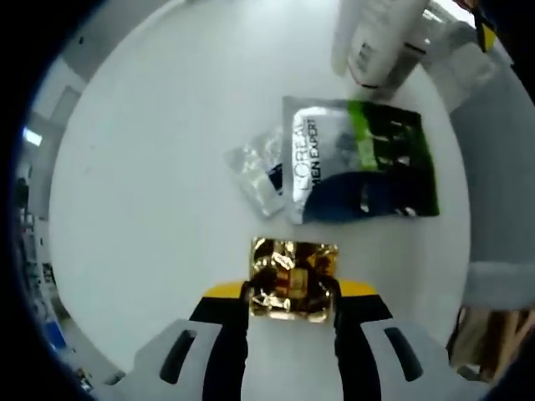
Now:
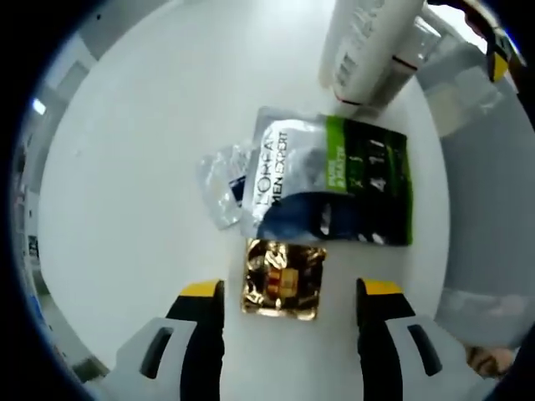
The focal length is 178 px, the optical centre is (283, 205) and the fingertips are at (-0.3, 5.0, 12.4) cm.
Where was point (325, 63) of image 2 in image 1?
[338, 51]
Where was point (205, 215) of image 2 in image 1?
[244, 207]
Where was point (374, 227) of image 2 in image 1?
[406, 201]
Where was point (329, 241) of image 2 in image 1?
[370, 218]
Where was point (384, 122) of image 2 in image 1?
[398, 102]
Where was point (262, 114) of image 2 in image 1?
[286, 103]
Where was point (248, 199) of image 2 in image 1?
[288, 186]
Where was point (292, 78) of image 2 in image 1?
[307, 67]
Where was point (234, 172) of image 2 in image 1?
[269, 161]
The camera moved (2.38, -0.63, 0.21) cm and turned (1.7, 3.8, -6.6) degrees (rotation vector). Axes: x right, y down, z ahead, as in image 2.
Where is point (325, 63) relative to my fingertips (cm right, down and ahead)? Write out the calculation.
In image 1: (338, 51)
Lens distortion: too large to triangulate
Estimated depth: about 13.6 cm
Right of the camera: about 4.3 cm
Down from the camera: about -14.8 cm
Offset = (right, down, depth) - fingertips = (4.3, -14.8, 13.6) - (-0.3, 5.0, 12.4) = (4.6, -19.8, 1.2) cm
Is that point where the fingertips would close? no
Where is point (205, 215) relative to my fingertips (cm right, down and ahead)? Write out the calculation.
In image 1: (244, 207)
Lens distortion: too large to triangulate
Estimated depth: about 13.7 cm
Right of the camera: about -6.5 cm
Down from the camera: about 0.9 cm
Offset = (right, down, depth) - fingertips = (-6.5, 0.9, 13.7) - (-0.3, 5.0, 12.4) = (-6.2, -4.1, 1.3) cm
Is that point where the fingertips would close? no
